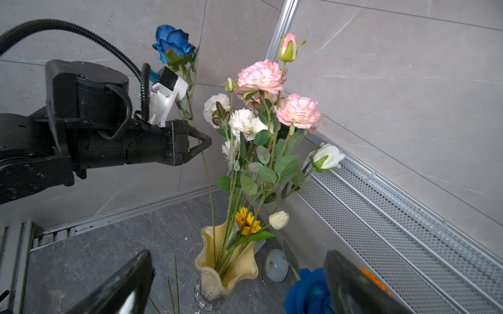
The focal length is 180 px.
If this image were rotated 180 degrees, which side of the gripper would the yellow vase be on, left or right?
Right.
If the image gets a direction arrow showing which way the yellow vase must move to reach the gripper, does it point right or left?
Right.
